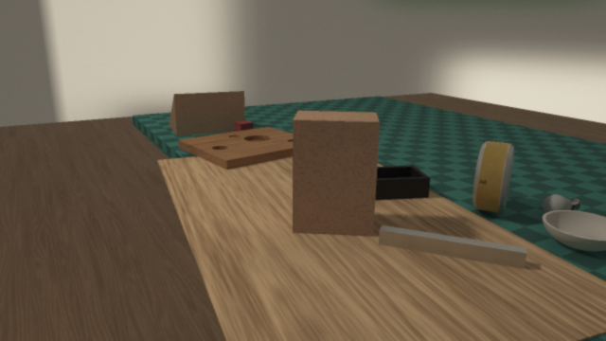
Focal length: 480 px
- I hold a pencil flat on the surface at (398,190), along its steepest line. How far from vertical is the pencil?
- ~0 deg.
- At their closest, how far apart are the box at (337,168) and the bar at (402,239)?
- ~1.1 centimeters.
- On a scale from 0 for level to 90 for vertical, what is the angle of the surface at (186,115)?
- ~90 deg.
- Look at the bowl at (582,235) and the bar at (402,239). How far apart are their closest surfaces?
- ~5.7 centimeters.
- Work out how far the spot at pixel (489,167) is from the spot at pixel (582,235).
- ~12.1 centimeters.
